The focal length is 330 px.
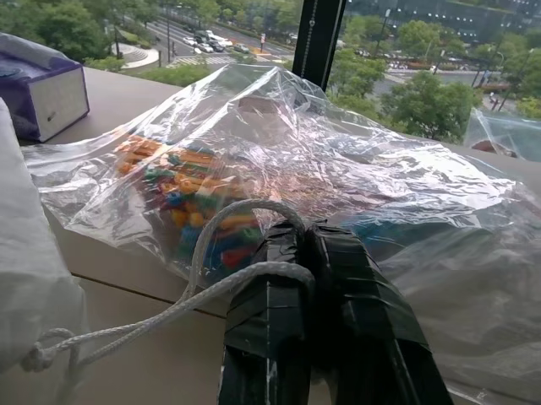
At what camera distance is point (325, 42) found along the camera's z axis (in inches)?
21.58

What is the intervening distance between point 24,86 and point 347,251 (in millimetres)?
329

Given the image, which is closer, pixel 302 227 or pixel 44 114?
pixel 302 227

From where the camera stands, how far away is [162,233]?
0.195 metres

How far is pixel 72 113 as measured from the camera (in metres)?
0.353

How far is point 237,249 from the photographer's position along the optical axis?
178 mm

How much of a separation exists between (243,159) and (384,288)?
16.5 centimetres

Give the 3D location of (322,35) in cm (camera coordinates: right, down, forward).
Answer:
(9.3, -27.6, 54.1)

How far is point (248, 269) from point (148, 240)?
145 mm

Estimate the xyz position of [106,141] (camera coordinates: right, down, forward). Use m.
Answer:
(-0.118, -0.047, 0.246)

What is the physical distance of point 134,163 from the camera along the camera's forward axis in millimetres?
224

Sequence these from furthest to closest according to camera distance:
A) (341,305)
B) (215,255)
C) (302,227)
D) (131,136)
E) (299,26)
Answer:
1. (299,26)
2. (131,136)
3. (215,255)
4. (302,227)
5. (341,305)

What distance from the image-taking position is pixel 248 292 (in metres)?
0.063

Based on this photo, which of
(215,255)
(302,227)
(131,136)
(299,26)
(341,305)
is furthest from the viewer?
(299,26)

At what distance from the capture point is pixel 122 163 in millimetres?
224

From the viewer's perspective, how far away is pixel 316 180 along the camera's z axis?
203mm

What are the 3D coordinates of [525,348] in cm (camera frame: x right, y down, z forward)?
(13.0, 7.2, 16.5)

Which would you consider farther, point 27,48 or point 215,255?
point 27,48

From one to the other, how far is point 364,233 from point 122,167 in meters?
0.160

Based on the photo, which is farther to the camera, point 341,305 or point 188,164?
point 188,164

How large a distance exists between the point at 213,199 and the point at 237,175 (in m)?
0.023

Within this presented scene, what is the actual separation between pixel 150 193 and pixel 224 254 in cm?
6.6

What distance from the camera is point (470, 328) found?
16.9 cm
